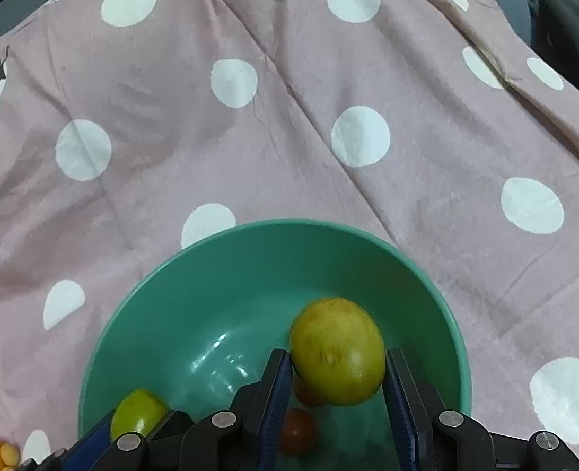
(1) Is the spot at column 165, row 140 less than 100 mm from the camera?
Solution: no
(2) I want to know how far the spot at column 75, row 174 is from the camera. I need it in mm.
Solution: 305 mm
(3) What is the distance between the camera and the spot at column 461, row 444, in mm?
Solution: 57 mm
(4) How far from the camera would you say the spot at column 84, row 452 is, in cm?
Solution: 11 cm
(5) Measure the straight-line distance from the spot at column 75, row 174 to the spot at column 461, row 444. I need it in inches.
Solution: 15 in
